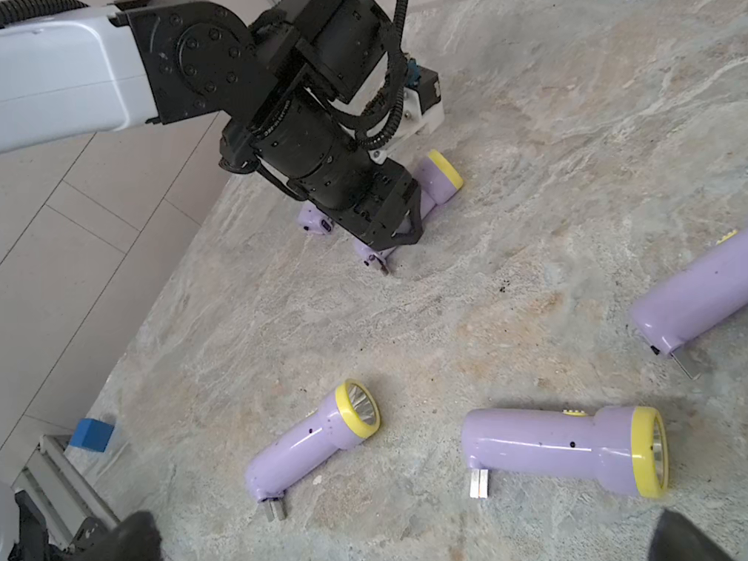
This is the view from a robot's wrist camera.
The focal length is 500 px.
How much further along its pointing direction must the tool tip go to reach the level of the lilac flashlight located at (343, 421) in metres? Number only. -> 0.233
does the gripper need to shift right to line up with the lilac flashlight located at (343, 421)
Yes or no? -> no
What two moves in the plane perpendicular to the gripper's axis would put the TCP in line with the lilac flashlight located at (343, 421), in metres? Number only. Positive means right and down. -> (-0.046, 0.201)
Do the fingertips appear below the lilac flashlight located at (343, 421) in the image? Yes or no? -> yes
